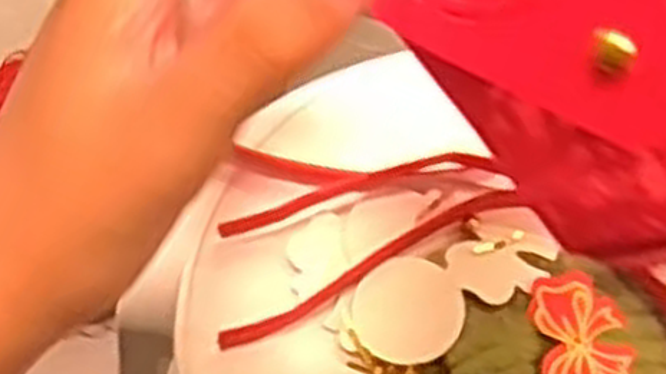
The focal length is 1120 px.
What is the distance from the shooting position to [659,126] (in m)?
0.195

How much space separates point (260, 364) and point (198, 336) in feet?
0.084

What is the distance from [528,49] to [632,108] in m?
0.022

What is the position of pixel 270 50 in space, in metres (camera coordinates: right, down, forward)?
(-0.011, -0.025, 0.202)

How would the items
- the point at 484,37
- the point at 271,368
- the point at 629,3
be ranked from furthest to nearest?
the point at 271,368, the point at 484,37, the point at 629,3

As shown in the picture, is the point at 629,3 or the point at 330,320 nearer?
the point at 629,3

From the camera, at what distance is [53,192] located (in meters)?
0.222

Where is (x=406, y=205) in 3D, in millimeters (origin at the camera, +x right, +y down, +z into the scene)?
(30, 7, 452)

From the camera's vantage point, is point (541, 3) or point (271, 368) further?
point (271, 368)

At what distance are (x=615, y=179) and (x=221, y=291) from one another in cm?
24.2

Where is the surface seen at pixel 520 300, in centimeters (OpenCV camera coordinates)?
(7.1, 4.3, 43.5)

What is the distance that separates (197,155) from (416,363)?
232 mm

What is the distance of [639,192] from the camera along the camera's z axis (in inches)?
8.34

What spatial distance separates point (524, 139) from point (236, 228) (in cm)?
22.1

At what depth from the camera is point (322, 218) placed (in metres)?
0.445

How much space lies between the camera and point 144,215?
22.1 centimetres

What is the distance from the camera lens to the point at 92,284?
0.227 meters

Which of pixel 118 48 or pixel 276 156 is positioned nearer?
pixel 118 48

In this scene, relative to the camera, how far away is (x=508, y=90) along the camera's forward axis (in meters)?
0.216

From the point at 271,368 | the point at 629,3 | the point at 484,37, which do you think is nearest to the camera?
the point at 629,3

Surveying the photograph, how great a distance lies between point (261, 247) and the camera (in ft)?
1.443

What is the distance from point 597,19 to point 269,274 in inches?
10.30

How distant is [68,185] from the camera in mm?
221
